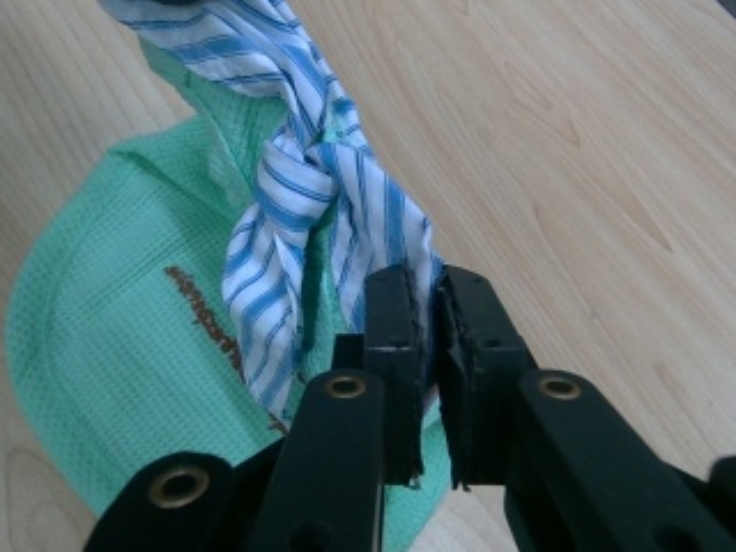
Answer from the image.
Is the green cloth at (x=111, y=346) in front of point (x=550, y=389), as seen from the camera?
Nope
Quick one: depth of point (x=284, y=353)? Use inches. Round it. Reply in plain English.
Point (x=284, y=353) sits about 4 inches away.
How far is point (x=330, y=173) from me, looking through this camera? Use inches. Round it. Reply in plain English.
Roughly 4 inches from the viewpoint.
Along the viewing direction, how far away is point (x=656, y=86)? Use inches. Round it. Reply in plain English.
I'd estimate 11 inches.
